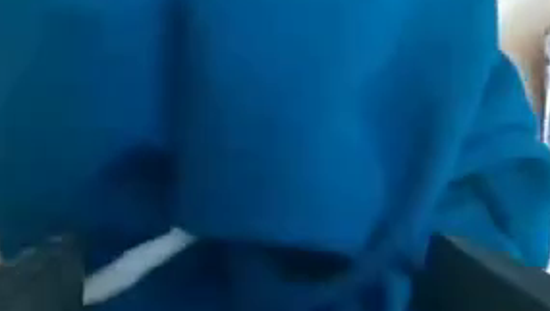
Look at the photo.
So is the point at x=82, y=128 further from the camera than 20 cm, would you say? Answer: No
quick q: the thin white strip @ x=137, y=267 under 22 cm from the cam? Answer: Yes
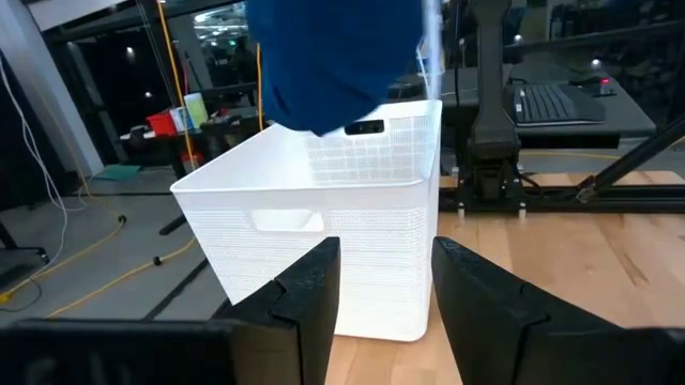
So is the tub @ x=320, y=203 further from the camera than 20 cm, would you say? Answer: Yes
quick q: the point at x=602, y=36 under 120 cm from the cam? Answer: No
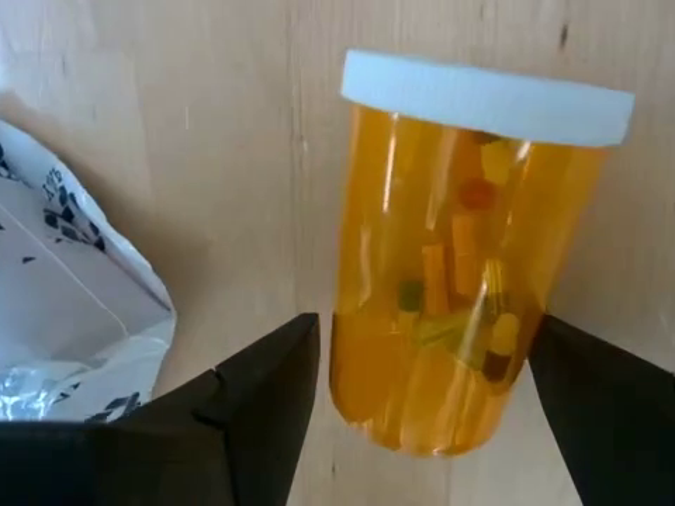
So is the orange pill bottle @ x=457, y=274 further from the camera than 5.4 cm, would you say? Answer: Yes
quick q: the white packet @ x=13, y=294 under 20 cm from the cam? Answer: Yes
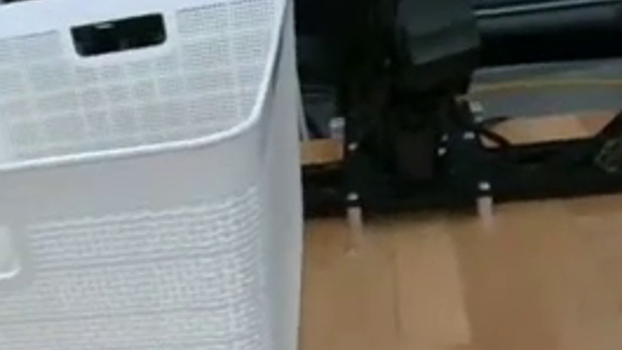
So is the tub @ x=26, y=238 further from the camera than 40 cm, would you say? Answer: No
quick q: the point at x=273, y=212 under 90 cm from the cam? Answer: Yes
